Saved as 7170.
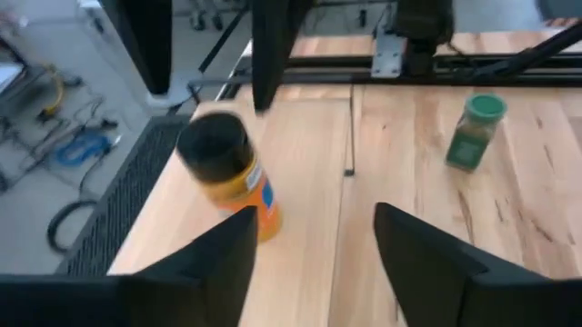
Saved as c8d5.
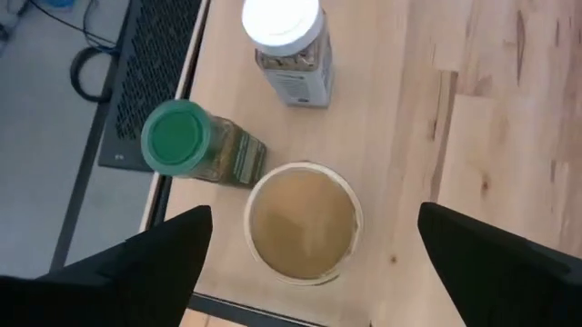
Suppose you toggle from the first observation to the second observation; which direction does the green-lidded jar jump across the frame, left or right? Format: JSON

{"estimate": "left"}

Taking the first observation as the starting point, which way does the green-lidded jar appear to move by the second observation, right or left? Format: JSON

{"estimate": "left"}

